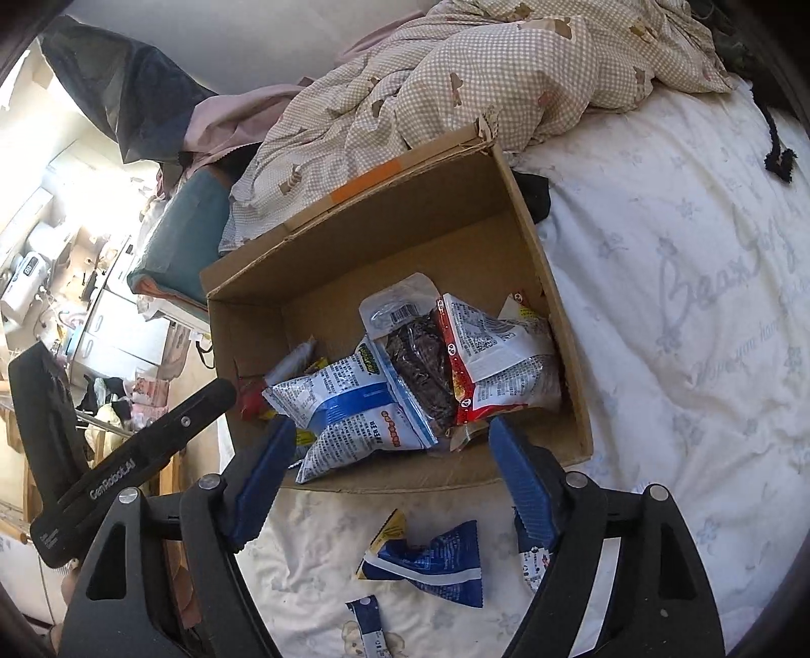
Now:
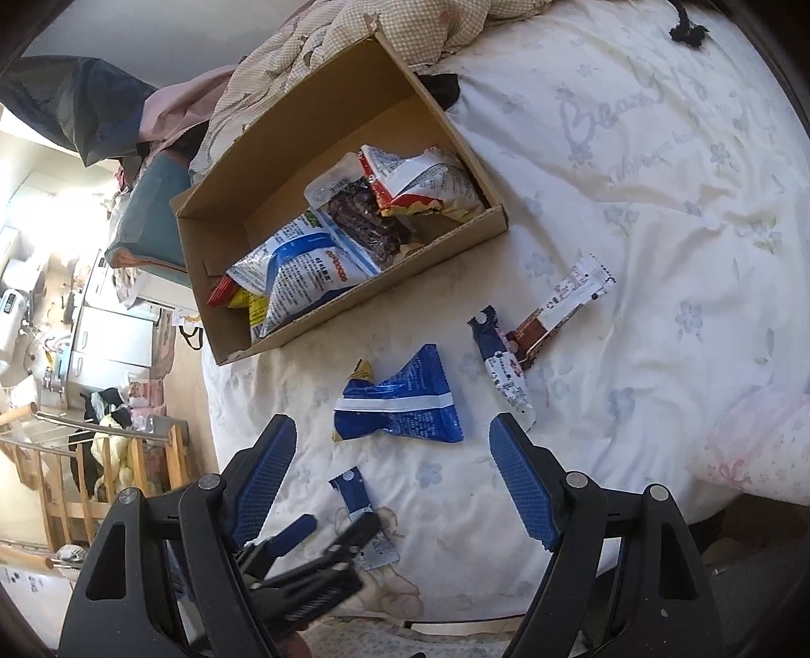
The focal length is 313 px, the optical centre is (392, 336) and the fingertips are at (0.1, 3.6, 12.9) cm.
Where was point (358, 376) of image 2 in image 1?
[392, 535]
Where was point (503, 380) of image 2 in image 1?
[532, 573]
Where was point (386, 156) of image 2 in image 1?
[471, 319]
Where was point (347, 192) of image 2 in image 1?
[412, 330]
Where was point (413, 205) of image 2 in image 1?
[496, 412]
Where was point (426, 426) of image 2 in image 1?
[451, 593]
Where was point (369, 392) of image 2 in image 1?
[404, 563]
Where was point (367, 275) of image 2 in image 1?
[422, 443]
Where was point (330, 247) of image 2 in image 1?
[387, 404]
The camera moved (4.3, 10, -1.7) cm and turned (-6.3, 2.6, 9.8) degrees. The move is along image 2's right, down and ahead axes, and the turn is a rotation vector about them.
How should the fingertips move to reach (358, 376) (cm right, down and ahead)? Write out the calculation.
Same point in image 1: (392, 535)
Lens distortion: too large to triangulate
Depth: about 25.1 cm
Right of the camera = (x - centre x) * depth / focal length = (358 - 392) * 25.1 / 313 = -2.7 cm
Down from the camera = (y - centre y) * depth / focal length = (376 - 336) * 25.1 / 313 = 3.2 cm
From the fingertips = (right, down, depth) - fingertips = (-2.7, 3.2, 25.1) - (0.1, 3.6, 12.9) = (-2.8, -0.4, 12.2) cm
Is that point where the fingertips would close? no
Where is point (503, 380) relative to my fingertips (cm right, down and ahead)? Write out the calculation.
Same point in image 1: (532, 573)
Lens distortion: too large to triangulate
Depth: about 19.2 cm
Right of the camera: about 7.2 cm
Down from the camera: about 2.9 cm
From the fingertips = (right, down, depth) - fingertips = (7.2, 2.9, 19.2) - (0.1, 3.6, 12.9) = (7.1, -0.7, 6.3) cm
Is that point where the fingertips would close? no
